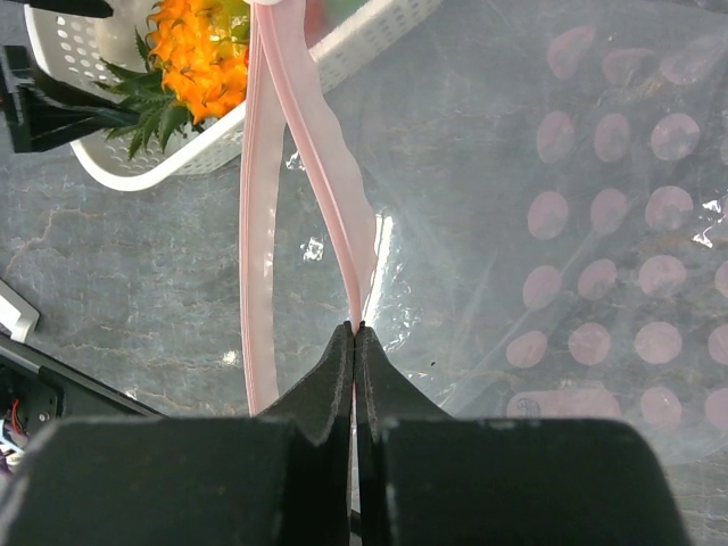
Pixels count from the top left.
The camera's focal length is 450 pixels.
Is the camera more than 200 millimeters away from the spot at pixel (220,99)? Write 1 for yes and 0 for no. 1
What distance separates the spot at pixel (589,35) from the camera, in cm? The spot at pixel (589,35) sits about 28.8 centimeters away.
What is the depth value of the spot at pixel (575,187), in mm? About 297 millimeters.
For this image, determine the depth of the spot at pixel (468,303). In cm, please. I'd estimate 33.1 centimeters.
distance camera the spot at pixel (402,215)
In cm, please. I'd estimate 34.5 centimeters.
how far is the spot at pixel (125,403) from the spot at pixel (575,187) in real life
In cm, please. They're about 48.6 centimeters apart.
